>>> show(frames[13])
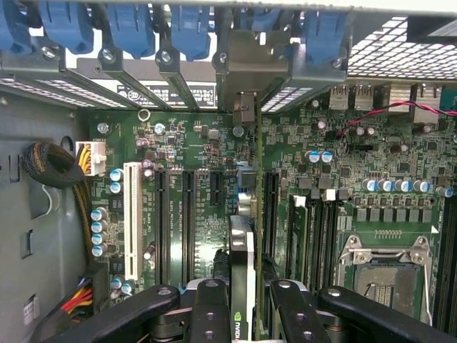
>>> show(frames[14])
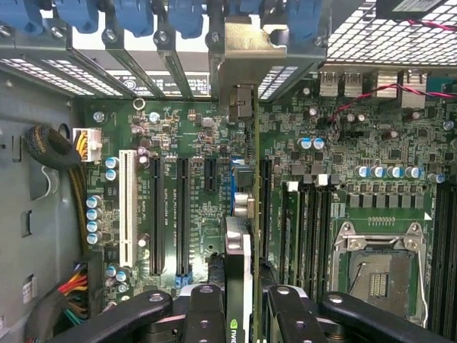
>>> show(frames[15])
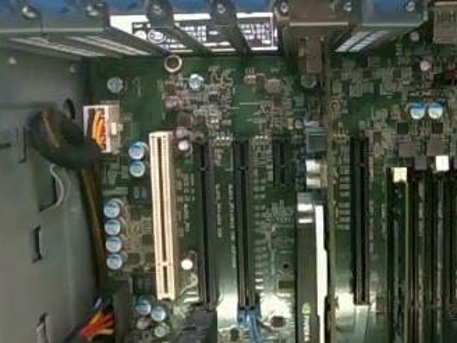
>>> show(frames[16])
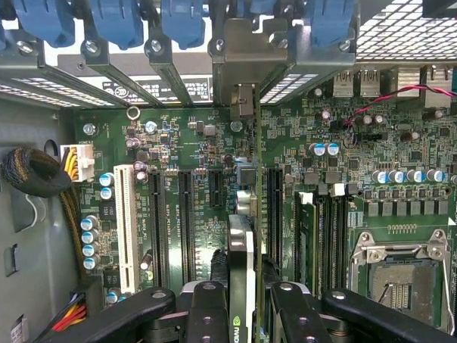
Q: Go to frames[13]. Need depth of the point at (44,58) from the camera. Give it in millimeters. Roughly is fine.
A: 98 millimeters
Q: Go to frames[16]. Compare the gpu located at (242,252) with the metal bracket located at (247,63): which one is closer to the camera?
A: the metal bracket
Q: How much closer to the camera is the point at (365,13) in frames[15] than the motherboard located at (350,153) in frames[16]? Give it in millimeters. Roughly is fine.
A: 39 millimeters
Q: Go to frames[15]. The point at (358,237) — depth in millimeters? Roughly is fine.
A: 287 millimeters
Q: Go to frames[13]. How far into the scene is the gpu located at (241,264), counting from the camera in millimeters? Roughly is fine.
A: 129 millimeters
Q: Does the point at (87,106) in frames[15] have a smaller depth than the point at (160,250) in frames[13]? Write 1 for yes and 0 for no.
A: 0
